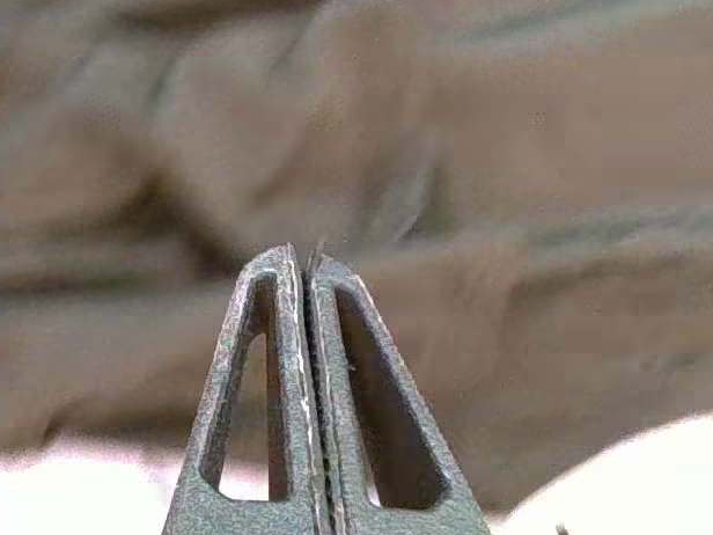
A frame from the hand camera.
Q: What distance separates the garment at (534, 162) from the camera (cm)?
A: 30.2 cm
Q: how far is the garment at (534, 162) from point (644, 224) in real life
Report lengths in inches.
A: 1.9 in
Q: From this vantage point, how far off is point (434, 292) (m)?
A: 0.278 m
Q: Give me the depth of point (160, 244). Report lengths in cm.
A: 25.2 cm
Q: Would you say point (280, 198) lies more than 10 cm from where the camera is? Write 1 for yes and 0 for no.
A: 1
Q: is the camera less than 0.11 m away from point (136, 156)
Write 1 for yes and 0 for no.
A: 0
